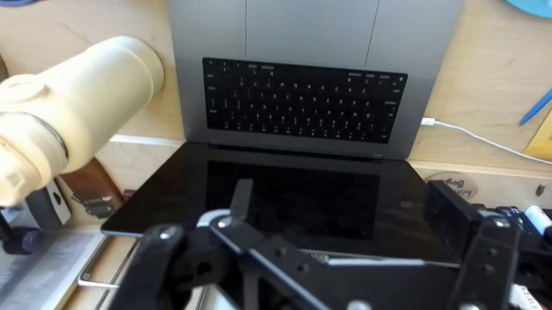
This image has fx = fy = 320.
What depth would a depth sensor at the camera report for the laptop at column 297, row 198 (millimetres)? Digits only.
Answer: 371
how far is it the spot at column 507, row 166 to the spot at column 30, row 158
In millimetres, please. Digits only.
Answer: 622
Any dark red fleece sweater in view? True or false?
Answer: false
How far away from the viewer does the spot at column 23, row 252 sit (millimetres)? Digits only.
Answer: 537
